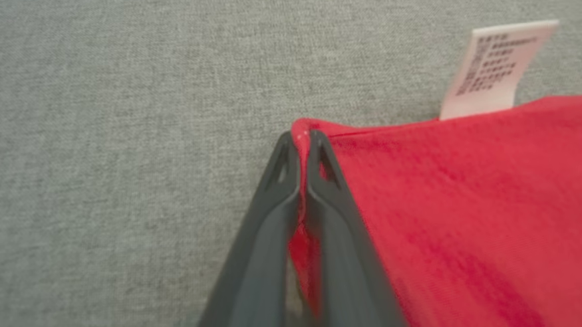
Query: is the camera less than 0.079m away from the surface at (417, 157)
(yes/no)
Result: no
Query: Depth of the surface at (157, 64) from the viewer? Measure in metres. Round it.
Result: 0.12
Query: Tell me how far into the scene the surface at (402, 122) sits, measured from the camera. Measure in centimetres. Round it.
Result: 11
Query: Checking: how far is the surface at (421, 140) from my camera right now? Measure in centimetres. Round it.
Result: 10
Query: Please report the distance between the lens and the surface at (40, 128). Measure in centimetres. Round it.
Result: 10
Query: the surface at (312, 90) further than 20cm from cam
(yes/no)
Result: no
